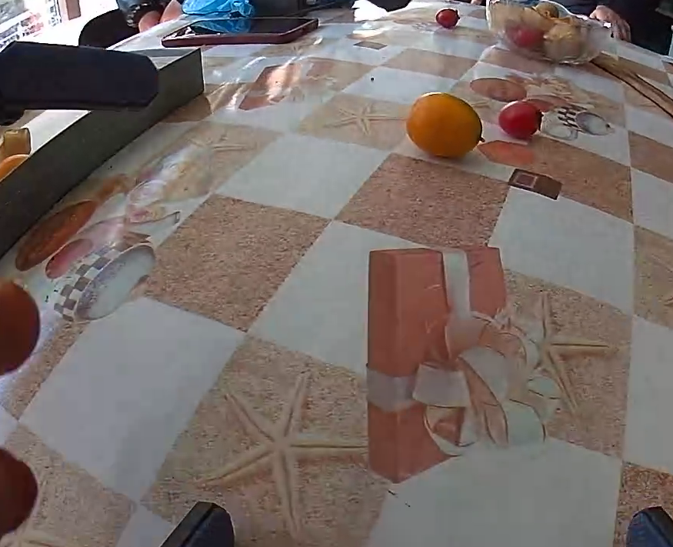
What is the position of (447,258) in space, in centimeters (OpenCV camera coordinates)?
(4.2, -0.6, 18.0)

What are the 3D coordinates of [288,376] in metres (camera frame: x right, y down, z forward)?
(-0.015, 0.031, 0.143)

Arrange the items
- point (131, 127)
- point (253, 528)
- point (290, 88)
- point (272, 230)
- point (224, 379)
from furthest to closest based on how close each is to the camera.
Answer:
1. point (290, 88)
2. point (131, 127)
3. point (272, 230)
4. point (224, 379)
5. point (253, 528)

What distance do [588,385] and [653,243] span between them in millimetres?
100

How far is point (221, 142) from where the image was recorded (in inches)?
10.18

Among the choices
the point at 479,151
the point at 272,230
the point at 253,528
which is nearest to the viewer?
the point at 253,528

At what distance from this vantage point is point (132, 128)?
277mm

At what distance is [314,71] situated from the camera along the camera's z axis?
0.339m

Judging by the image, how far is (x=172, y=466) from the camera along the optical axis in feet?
0.401

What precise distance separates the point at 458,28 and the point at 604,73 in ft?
0.524

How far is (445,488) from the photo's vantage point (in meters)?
0.113

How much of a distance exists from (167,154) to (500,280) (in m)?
0.193

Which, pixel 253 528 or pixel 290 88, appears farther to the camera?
pixel 290 88

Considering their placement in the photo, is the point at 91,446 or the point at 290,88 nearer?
the point at 91,446

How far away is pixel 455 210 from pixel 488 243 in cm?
2.5

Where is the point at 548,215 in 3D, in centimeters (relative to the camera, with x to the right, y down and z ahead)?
(9.4, -3.0, 20.0)

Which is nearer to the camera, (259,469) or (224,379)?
(259,469)

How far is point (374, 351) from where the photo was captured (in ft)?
0.488

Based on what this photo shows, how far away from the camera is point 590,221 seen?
0.648ft

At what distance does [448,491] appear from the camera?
0.370ft

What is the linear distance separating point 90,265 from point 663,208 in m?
0.282

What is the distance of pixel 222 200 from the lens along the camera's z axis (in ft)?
0.709

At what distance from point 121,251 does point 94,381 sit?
6.8 cm
